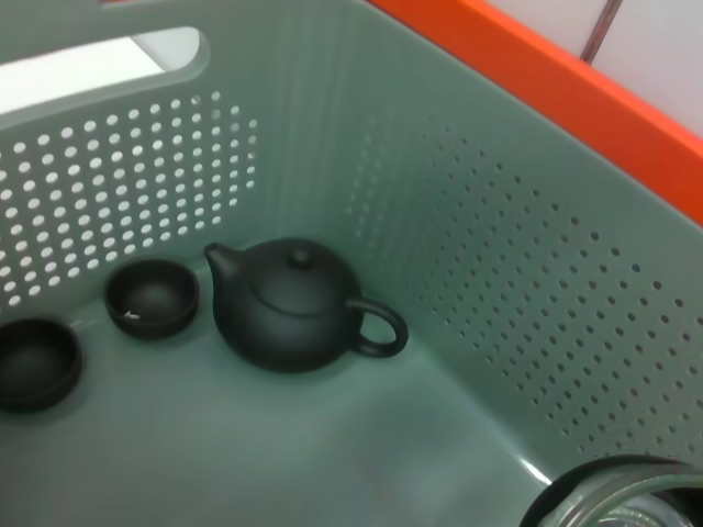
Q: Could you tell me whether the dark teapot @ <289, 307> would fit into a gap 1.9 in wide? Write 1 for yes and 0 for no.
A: 0
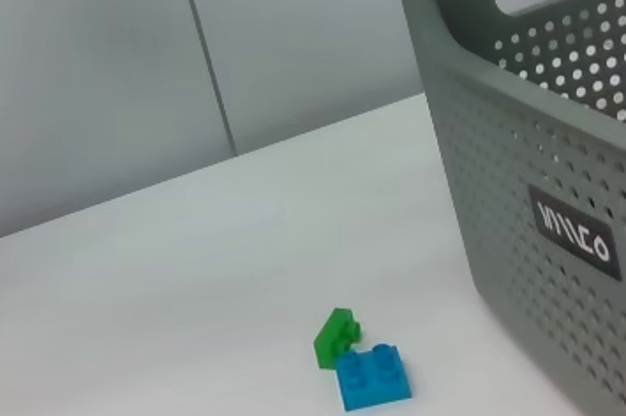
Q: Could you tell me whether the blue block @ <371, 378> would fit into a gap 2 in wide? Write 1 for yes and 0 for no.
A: 1
